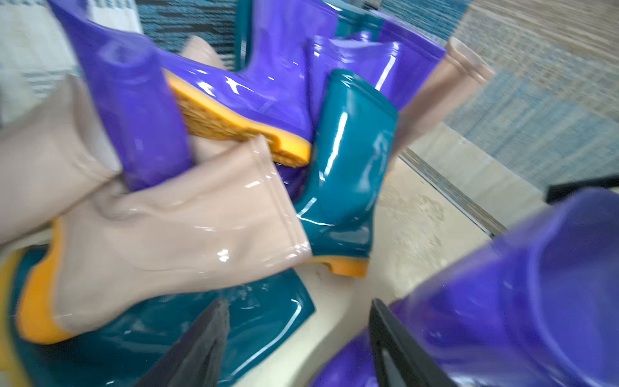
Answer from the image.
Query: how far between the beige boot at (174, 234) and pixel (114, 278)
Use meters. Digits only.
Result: 0.062
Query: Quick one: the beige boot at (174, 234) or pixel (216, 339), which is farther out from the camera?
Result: beige boot at (174, 234)
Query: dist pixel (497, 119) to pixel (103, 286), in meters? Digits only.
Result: 0.723
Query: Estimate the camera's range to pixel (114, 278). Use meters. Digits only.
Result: 0.211
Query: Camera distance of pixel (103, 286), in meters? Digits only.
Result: 0.206
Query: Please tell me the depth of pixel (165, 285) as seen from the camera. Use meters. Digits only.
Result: 0.219
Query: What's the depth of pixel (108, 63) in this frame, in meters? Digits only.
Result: 0.143
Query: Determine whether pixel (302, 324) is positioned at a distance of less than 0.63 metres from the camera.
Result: Yes.
